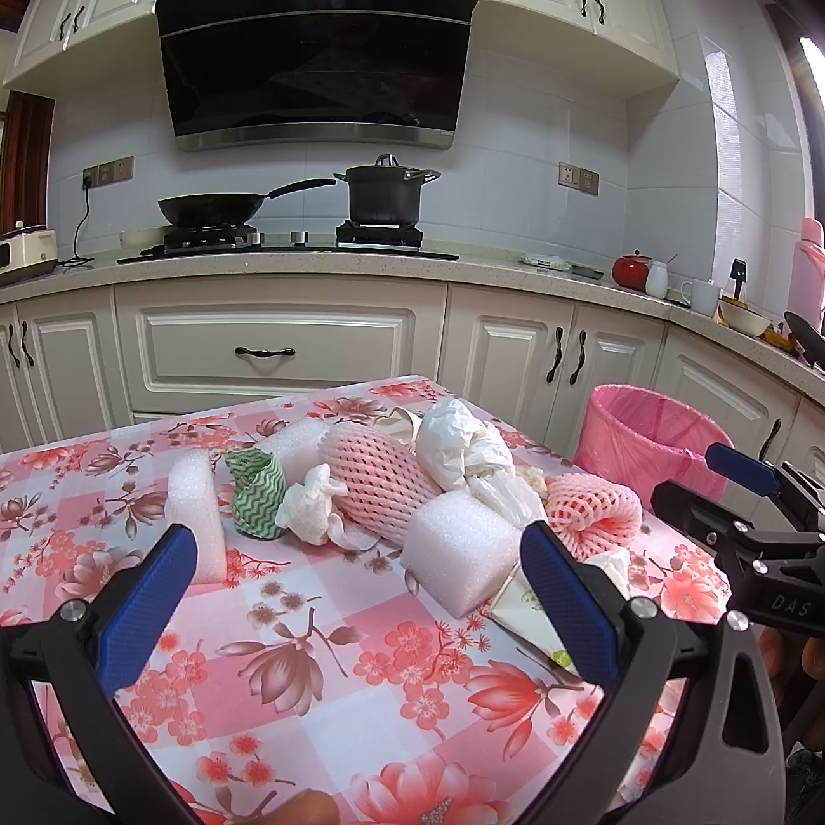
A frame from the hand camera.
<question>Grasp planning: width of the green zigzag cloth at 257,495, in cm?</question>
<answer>4.3 centimeters</answer>
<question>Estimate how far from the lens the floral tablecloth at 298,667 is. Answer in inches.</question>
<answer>8.2 inches</answer>
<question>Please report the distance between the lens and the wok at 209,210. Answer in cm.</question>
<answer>85.4 centimeters</answer>
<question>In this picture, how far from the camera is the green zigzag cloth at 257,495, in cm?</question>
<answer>29.4 centimeters</answer>
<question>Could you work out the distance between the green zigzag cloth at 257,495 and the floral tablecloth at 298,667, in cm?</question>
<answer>13.5 centimeters</answer>
